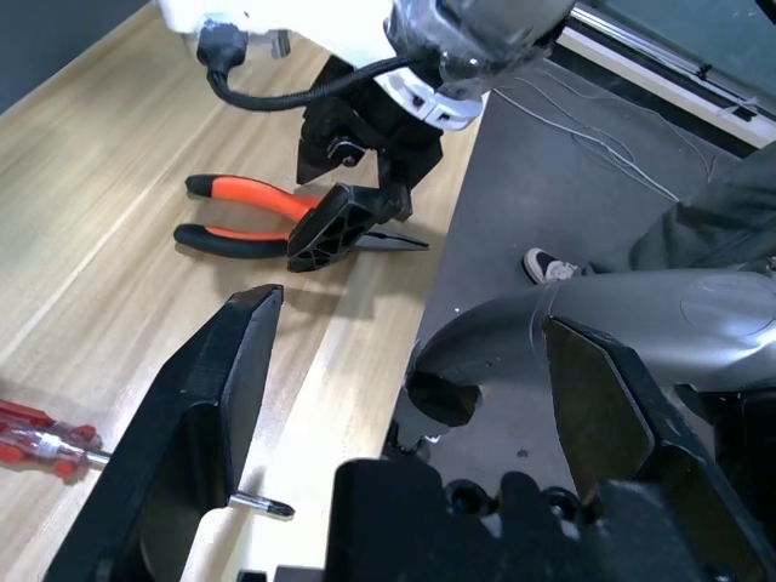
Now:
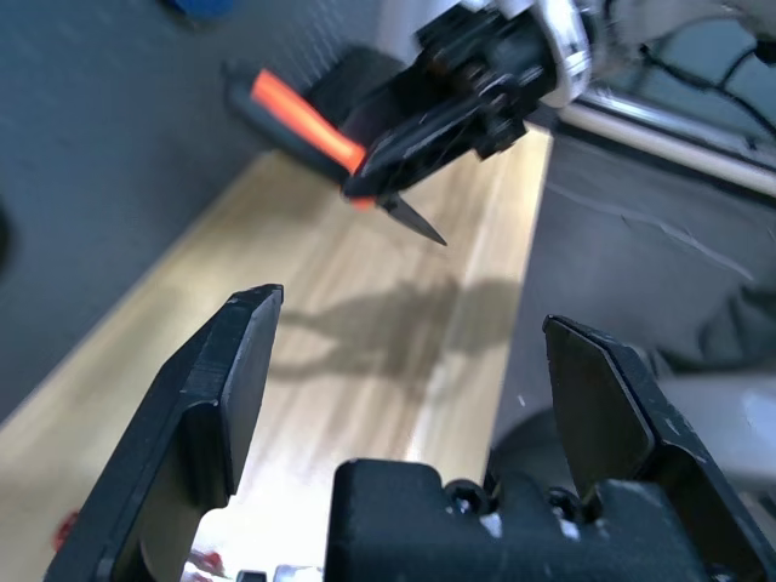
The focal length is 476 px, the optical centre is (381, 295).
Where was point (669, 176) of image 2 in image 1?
[622, 97]
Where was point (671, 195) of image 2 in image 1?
[620, 118]
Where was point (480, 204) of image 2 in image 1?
hidden
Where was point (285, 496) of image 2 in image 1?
hidden
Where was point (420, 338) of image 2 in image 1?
hidden
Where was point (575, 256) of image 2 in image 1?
[521, 171]
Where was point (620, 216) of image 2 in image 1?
[569, 134]
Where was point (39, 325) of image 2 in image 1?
out of view
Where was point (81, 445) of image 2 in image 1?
out of view
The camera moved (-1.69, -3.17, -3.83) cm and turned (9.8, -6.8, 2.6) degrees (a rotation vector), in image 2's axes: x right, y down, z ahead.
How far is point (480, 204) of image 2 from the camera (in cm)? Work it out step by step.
Same point in image 1: hidden, so can't triangulate
Estimated depth ≈ 50.5 cm
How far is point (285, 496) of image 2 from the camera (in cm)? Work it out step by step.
Same point in image 1: hidden, so can't triangulate
Estimated depth ≈ 28.8 cm
